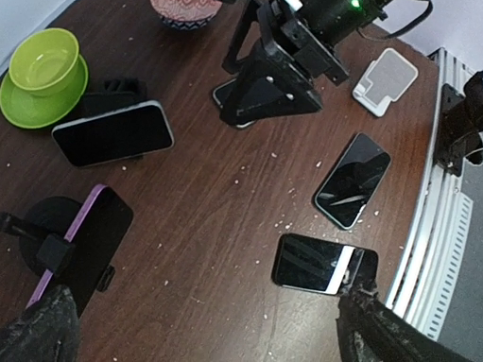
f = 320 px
Is the pink-backed phone to the gripper's left or to its right?
Answer:
left
Along the viewing direction, how far away is the pink-backed phone (inches)? Round it. Number only.
Answer:
9
